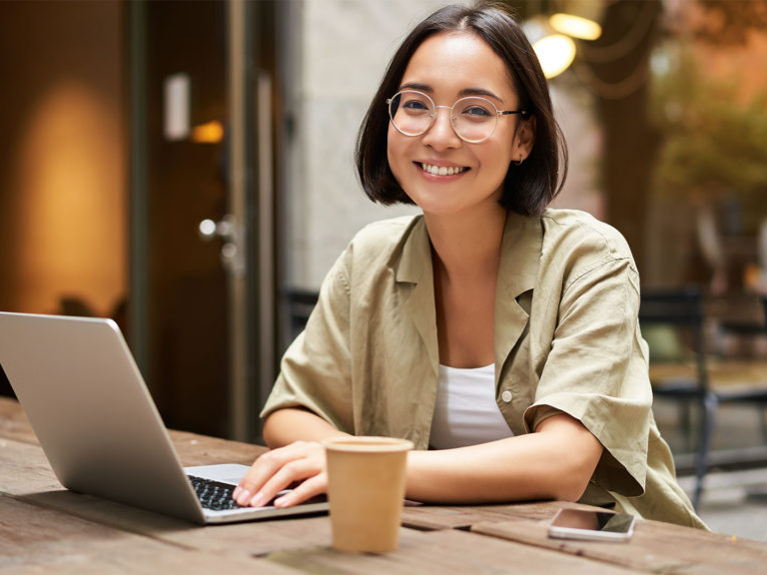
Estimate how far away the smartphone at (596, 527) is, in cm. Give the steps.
Opposite edges: (548, 524), (634, 527)
True size across the line of sight ≈ 8.0 cm
Size in the image = √((634 - 548)² + (527 - 524)²) = 86 px
Focal length ≈ 1120 px
Distance = focal length · true size / size in the image = 1120 · 8.0 / 86 = 104.2 cm
